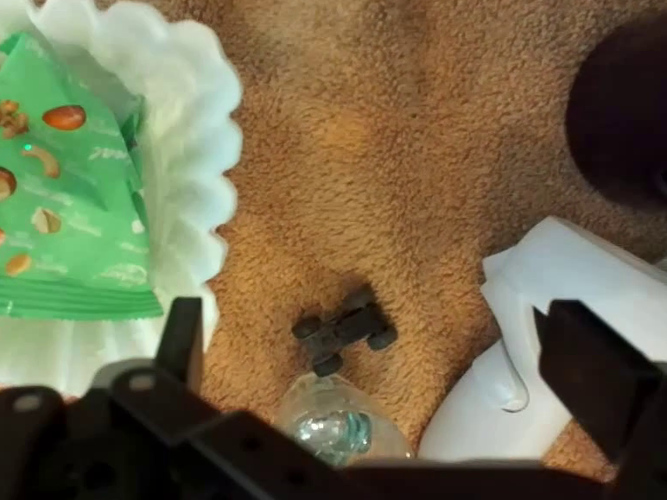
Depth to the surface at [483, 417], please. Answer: 0.27 meters.
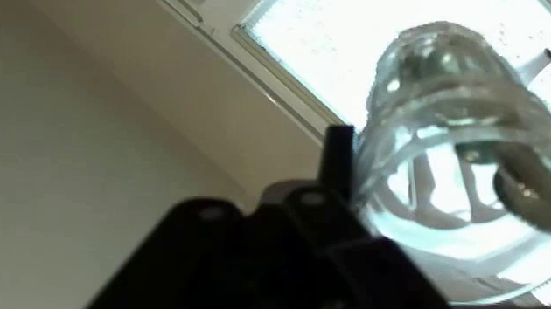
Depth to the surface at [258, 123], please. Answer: 2.64 meters.
